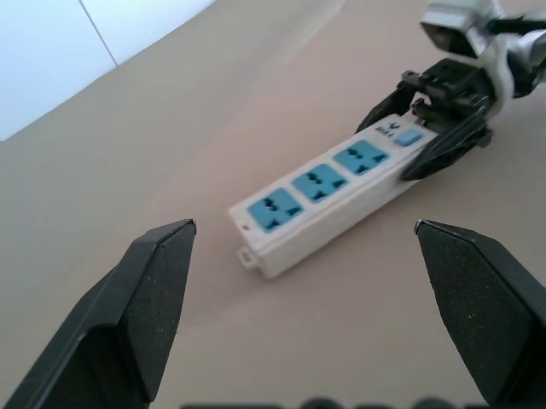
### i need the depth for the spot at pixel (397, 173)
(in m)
0.258 m

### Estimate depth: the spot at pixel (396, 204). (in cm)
28.2 cm

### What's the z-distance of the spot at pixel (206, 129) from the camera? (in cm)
43.9 cm

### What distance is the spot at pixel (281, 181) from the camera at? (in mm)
278 mm

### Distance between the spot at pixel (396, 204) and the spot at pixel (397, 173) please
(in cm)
3.5 cm

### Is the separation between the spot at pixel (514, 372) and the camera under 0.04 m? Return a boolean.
false

